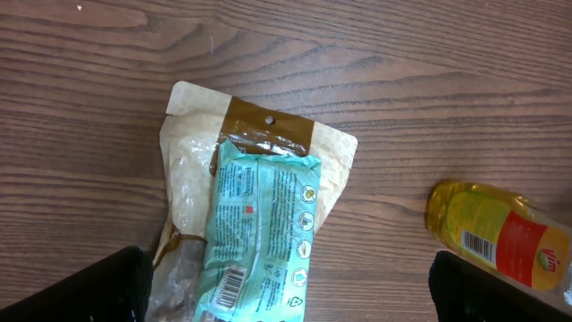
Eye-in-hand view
**Question:** Is it wrong to say that the teal packet at (253, 284) sits left of the yellow bottle at (489, 224) from the camera's point of view?
**Answer:** no

**Question:** Suppose the teal packet at (253, 284) stays put and the yellow bottle at (489, 224) gets nudged away from it. Seen from the camera, does the yellow bottle at (489, 224) slide left or right?
**Answer:** right

